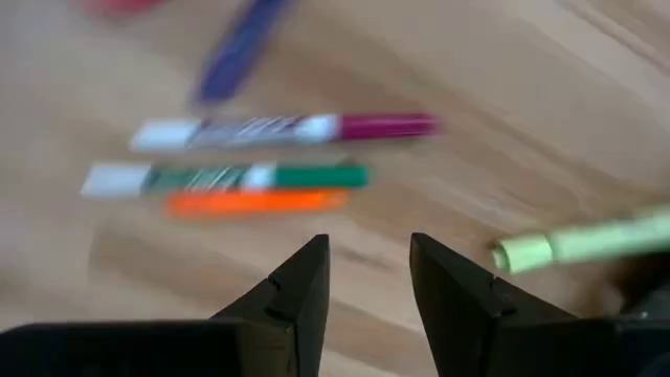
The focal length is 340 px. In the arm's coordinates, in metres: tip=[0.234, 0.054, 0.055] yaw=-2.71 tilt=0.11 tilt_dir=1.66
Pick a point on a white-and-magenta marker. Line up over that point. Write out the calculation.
White-and-magenta marker: pixel (283, 128)
Spot straight below the gripper: (366, 167)
Error right in the image ~ -0.039 m
Error up in the image ~ 0.020 m
Image right, in the arm's axes = (cos(yaw), sin(yaw)) = (cos(-2.71), sin(-2.71)) = (-0.908, -0.418)
Image up, in the arm's axes = (-sin(yaw), cos(yaw)) = (0.418, -0.908)
Move = error right * image right + error up * image up = -0.039 * (-0.908, -0.418) + 0.020 * (0.418, -0.908) = (0.044, -0.002) m
Target = tip + move = (0.234, 0.054) + (0.044, -0.002) = (0.278, 0.052) m
Length of the move = sqrt(0.044**2 + (-0.002)**2) = 0.044 m
Lined up to begin with (within 0.02 m)? 0.044 >= 0.02, so no
